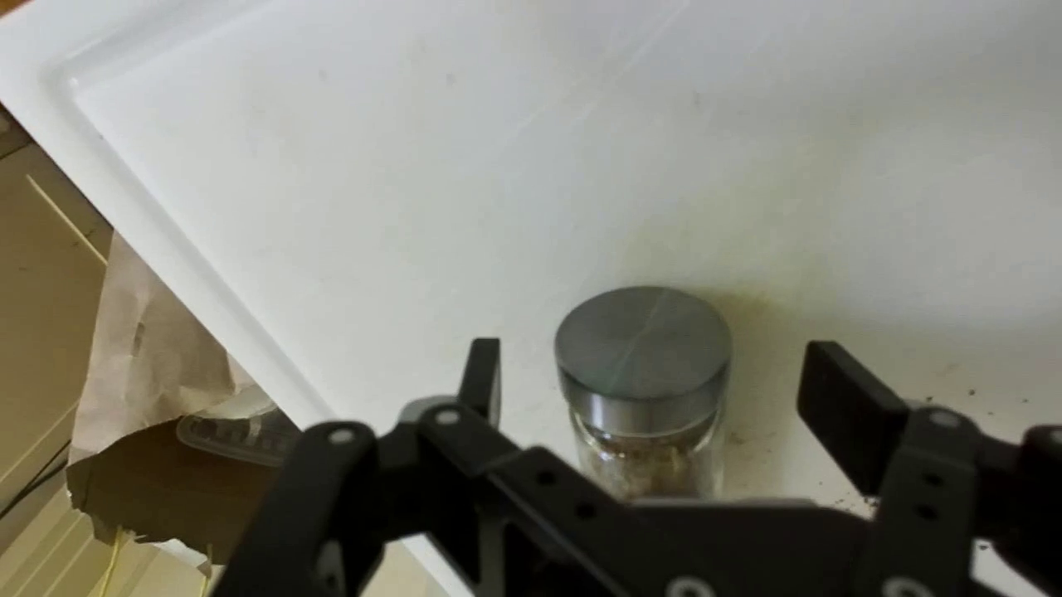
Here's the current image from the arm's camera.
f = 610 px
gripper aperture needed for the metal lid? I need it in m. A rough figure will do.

0.04

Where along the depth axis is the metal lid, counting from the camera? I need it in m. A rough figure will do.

0.16

